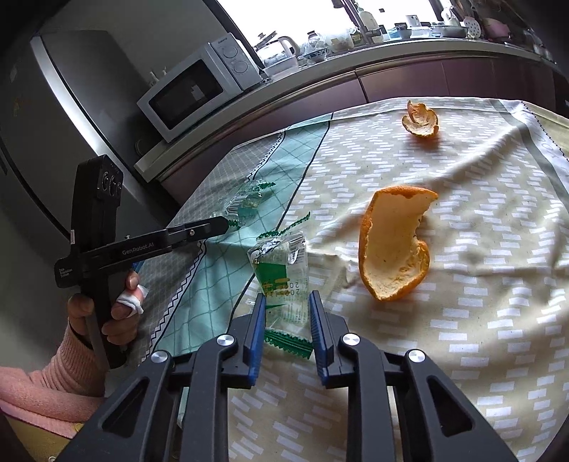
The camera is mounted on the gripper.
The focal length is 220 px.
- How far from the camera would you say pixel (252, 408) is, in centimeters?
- 10.5 centimeters
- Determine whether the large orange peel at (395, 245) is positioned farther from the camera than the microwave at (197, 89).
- No
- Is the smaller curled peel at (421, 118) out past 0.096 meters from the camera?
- Yes
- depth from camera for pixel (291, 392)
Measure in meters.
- 0.101 meters
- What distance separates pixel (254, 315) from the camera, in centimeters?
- 10.0 centimeters
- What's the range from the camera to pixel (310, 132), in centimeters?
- 31.1 centimeters
